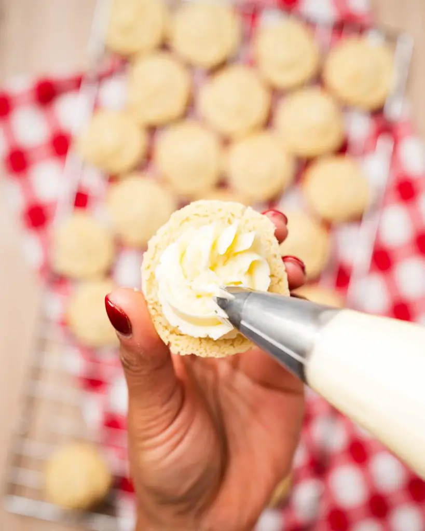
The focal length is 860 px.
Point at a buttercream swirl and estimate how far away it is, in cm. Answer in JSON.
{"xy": [207, 275], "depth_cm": 25.8}
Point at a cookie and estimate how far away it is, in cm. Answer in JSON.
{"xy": [205, 268], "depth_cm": 25.9}
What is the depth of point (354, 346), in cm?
19.1
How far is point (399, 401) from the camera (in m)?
0.185
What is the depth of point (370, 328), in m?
0.191
